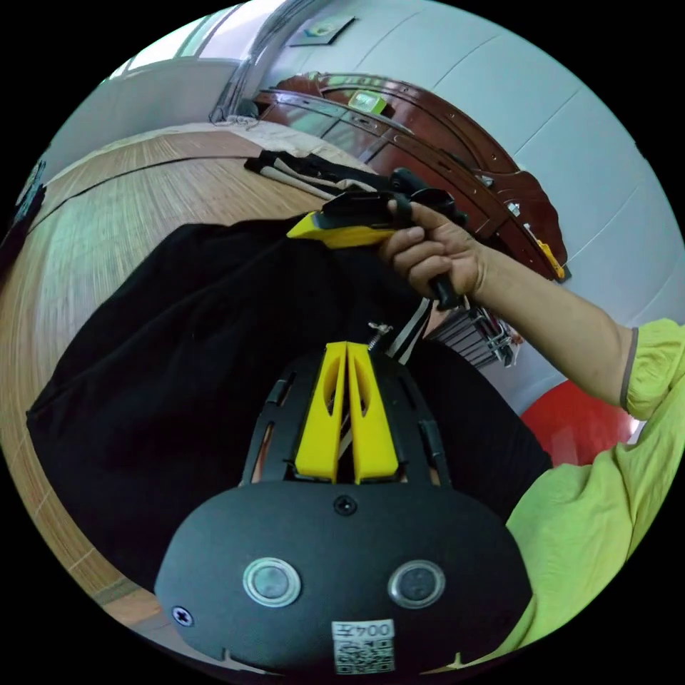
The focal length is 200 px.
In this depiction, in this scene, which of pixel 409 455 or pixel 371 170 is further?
pixel 371 170

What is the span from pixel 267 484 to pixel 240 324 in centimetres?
12.2

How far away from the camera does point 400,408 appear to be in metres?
0.08

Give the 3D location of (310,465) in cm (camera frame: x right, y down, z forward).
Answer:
(-1.2, 3.9, 6.1)

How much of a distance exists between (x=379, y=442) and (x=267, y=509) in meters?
0.04

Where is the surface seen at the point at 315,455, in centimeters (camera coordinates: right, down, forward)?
(-1.0, 3.7, 6.4)

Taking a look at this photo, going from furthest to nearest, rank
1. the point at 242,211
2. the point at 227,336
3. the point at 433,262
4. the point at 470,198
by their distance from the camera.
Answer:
the point at 470,198 > the point at 242,211 > the point at 433,262 > the point at 227,336

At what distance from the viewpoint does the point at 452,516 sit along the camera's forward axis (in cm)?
4.1

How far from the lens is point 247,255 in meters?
0.17

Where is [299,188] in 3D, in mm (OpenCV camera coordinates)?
(-110, -379, 380)

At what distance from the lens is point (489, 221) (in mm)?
542

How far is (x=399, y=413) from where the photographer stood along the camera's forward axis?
0.08 m

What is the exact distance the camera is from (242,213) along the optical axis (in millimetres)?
247

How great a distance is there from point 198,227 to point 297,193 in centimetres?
29.6

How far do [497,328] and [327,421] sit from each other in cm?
71.4

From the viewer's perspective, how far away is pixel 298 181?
14.59 inches

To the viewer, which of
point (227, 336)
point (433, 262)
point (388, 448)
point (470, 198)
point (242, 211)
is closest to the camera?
point (388, 448)

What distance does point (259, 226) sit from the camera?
20.2 cm

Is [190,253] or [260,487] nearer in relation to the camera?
[260,487]

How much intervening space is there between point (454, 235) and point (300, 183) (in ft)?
1.33

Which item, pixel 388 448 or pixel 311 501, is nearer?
pixel 311 501

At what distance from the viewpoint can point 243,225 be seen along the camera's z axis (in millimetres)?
192

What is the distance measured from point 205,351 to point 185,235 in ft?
0.46
